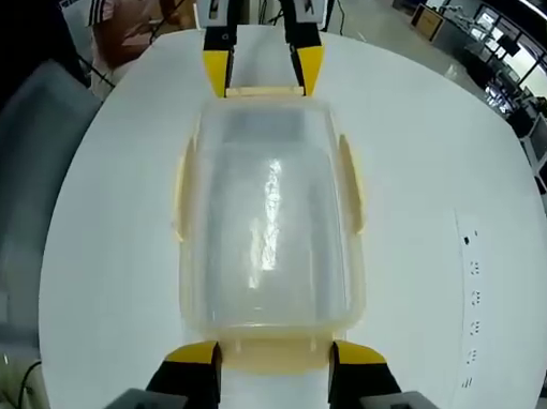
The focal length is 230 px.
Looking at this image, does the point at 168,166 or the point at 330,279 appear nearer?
the point at 330,279

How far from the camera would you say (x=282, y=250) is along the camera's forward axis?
184mm

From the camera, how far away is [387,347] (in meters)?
0.174

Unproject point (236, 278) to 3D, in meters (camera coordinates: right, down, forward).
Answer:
(-0.030, 0.060, 0.174)

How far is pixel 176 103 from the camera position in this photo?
283 millimetres

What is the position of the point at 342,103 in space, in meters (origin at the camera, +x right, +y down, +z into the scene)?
(0.101, -0.152, 0.301)

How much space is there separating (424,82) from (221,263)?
55.6cm

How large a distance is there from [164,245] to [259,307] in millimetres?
112

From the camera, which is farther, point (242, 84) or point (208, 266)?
point (242, 84)

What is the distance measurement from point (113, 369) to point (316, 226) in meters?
0.260

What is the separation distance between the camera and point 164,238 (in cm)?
20.6

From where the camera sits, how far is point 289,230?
192 millimetres

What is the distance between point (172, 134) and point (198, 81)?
115 mm

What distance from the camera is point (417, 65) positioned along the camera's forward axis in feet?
1.395

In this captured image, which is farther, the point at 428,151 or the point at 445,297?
the point at 428,151

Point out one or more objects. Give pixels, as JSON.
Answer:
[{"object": "side latches", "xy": [350, 182]}]

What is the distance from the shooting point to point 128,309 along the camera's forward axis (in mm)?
173

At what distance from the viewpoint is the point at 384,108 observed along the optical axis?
30.9 centimetres
